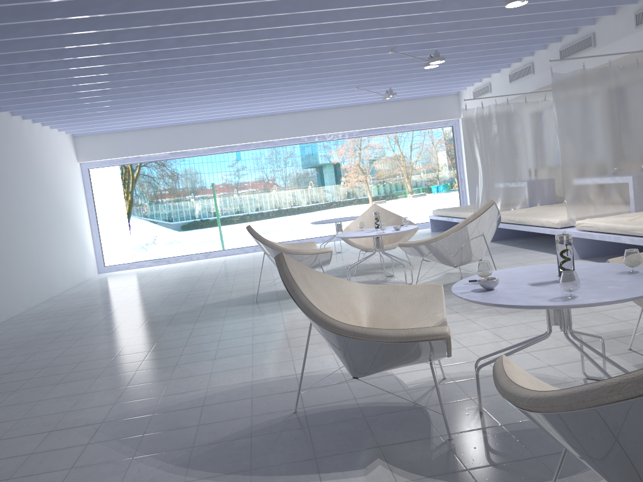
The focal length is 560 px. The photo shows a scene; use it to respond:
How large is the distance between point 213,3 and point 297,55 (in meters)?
2.25

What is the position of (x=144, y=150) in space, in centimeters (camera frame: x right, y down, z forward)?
(-313, -159, 985)

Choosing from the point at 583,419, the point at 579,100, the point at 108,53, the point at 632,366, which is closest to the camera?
the point at 583,419

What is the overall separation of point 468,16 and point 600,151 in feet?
6.17

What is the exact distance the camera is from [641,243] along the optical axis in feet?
14.7

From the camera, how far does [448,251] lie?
4664mm

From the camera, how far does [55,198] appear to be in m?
8.41

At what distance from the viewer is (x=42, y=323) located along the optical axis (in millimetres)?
5781

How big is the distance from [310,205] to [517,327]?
8784 mm

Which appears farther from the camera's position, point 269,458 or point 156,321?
point 156,321

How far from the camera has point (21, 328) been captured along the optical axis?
5.65m

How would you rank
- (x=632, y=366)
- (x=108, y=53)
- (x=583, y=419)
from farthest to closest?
(x=108, y=53) → (x=632, y=366) → (x=583, y=419)

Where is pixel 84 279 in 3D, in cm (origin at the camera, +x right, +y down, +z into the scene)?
(-393, 64, 924)

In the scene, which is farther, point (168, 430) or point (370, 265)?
point (370, 265)

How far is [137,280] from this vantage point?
328 inches

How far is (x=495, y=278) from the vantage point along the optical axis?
226cm

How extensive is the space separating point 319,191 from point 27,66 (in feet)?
24.1

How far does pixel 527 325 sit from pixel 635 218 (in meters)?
2.18

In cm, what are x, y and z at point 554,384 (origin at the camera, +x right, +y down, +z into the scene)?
(107, 66, 256)

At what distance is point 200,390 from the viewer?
309cm

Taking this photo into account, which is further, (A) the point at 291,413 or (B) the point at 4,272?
(B) the point at 4,272

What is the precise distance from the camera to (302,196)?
1202 centimetres

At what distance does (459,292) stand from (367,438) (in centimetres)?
70
